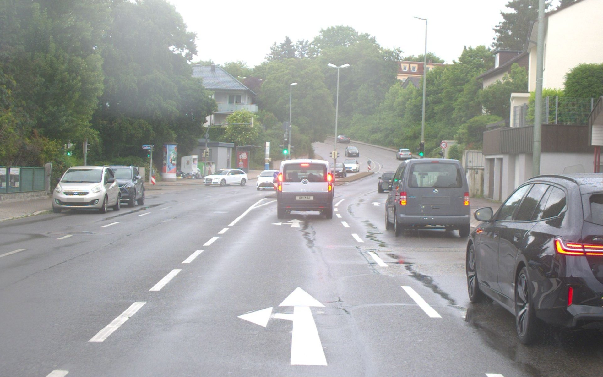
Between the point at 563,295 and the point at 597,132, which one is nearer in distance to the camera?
the point at 563,295

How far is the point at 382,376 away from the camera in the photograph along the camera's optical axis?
8116mm

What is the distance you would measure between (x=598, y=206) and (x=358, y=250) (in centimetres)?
1215

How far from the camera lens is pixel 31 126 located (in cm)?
4242

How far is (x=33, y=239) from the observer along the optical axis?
2273cm

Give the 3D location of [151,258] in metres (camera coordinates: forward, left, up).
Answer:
(18.27, 2.51, -1.24)

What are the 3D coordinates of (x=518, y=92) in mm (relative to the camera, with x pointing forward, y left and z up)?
(68222, -13867, 5775)

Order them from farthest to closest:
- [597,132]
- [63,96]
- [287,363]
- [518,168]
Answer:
[518,168] → [63,96] → [597,132] → [287,363]

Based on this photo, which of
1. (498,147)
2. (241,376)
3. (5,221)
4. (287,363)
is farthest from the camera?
(498,147)

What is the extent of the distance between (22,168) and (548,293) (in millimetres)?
34167

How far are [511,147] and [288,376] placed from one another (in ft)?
145

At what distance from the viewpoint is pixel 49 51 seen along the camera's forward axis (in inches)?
1842

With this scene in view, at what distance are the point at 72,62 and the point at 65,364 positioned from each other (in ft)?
131

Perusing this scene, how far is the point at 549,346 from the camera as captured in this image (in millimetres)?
8206

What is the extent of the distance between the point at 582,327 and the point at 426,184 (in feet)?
52.9

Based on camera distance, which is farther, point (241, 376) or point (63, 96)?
point (63, 96)

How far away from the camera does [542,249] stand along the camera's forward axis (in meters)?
8.38

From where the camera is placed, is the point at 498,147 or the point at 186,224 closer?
the point at 186,224

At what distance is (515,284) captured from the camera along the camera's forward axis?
27.8 feet

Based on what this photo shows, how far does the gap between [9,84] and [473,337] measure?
34489 millimetres

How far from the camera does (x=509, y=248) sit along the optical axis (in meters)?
8.41

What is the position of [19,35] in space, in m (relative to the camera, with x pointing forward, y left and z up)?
(44.21, 11.51, 6.08)

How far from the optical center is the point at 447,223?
79.0 feet
